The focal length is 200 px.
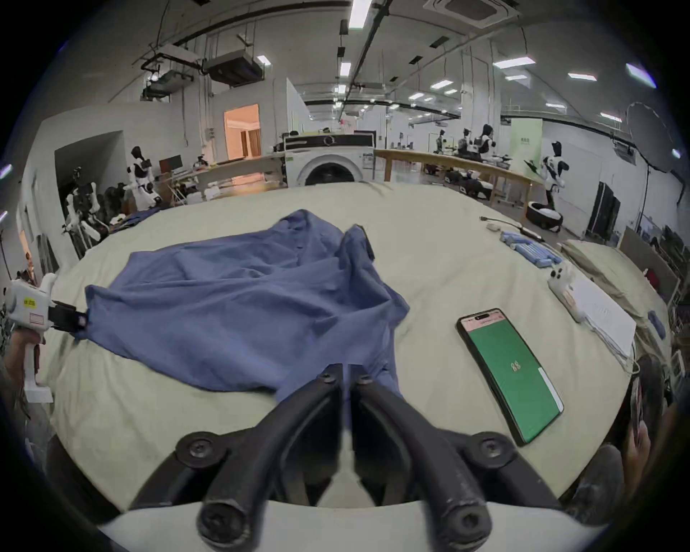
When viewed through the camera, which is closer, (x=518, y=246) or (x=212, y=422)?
(x=212, y=422)

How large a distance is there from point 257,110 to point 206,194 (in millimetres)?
5058

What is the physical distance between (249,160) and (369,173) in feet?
2.784

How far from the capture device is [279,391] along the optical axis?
148 mm

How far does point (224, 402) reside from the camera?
141mm

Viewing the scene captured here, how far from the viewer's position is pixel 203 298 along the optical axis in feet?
0.737

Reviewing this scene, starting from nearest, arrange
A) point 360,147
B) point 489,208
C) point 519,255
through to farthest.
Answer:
point 519,255, point 489,208, point 360,147

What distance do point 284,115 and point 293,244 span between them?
6.332 meters

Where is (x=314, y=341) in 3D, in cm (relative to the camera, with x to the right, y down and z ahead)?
(-2.8, 6.0, 18.1)

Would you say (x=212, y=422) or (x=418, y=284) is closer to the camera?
(x=212, y=422)

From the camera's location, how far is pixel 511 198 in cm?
318.1

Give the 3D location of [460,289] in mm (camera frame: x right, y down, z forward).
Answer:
(167, 19, 267)

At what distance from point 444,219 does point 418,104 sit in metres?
7.850

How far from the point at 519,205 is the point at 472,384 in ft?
16.234

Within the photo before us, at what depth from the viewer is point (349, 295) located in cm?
23.3

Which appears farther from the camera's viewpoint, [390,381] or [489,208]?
[489,208]

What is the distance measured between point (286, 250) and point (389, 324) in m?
0.200

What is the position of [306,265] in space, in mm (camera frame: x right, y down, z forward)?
(-51, -14, 264)

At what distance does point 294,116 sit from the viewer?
5.020 metres

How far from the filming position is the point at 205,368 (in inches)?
6.21

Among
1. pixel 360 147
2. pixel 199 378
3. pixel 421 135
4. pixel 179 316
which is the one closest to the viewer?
pixel 199 378

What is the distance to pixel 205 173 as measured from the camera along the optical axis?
1188 mm

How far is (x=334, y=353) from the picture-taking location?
149mm
